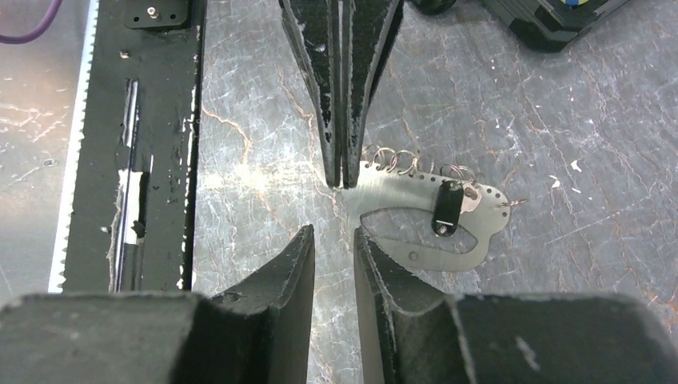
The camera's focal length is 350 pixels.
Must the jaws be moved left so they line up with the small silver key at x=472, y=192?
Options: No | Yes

No

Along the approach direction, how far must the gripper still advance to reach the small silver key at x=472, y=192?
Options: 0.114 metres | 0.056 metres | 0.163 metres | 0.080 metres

0.114 metres

